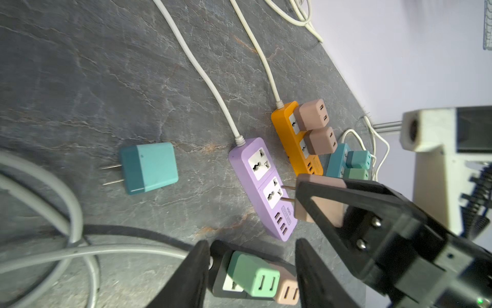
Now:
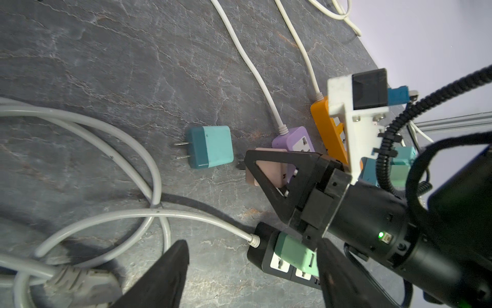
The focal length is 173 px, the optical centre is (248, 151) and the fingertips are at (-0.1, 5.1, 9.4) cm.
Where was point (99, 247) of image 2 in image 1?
out of view
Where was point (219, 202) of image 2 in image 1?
[164, 225]
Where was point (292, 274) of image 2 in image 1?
[247, 294]
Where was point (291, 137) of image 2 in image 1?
[247, 149]
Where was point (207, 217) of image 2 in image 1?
[148, 246]
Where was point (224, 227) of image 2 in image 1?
[170, 254]
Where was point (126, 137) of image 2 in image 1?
[27, 166]
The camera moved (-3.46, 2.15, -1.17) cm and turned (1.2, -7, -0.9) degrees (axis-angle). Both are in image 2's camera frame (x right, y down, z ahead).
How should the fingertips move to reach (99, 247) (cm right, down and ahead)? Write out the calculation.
Match in image 1: out of view, so can't triangulate
Depth ≈ 15.1 cm
Right of the camera ≈ -13.1 cm
Down from the camera ≈ 7.8 cm
From the fingertips = (right, down, depth) − fingertips = (-13.1, 7.8, 15.1) − (-0.1, 5.1, 9.4) = (-13.0, 2.7, 5.7) cm
Between the fingers? no
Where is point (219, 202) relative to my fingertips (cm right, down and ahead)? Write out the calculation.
Match in image 1: (164, 225)
Lens distortion: small
With the camera's turn undone = (164, 225) rotated by (-1.2, 7, 0.9) degrees = (187, 224)
Shift in x = 187 − 219 = -32 px
Pixels from centre = 187 − 248 = -61 px
Depth = (focal length × move right − pixels from centre × move ahead) / shift = (173 × (-3.46) − (-61) × (-1.17)) / (-32) = (-598.58 − 71.37) / (-32) = -669.95 / (-32) = 20.9 cm
Right of the camera ≈ -3.6 cm
Down from the camera ≈ 5.7 cm
From the fingertips = (right, down, depth) − fingertips = (-3.6, 5.7, 20.9) − (-0.1, 5.1, 9.4) = (-3.5, 0.6, 11.5) cm
Between the fingers? no
